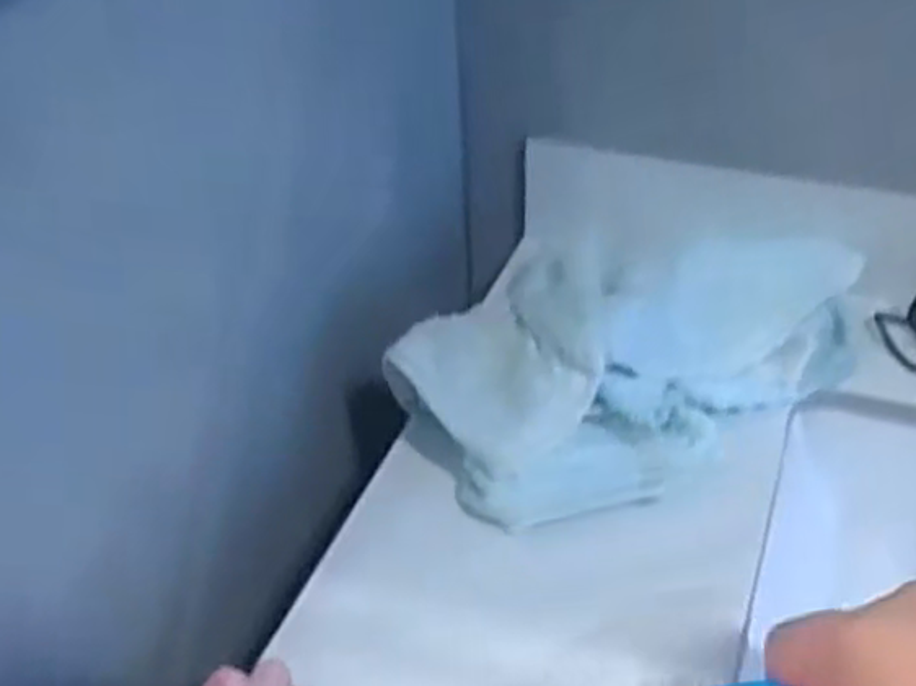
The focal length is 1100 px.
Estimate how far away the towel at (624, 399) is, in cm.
54.1
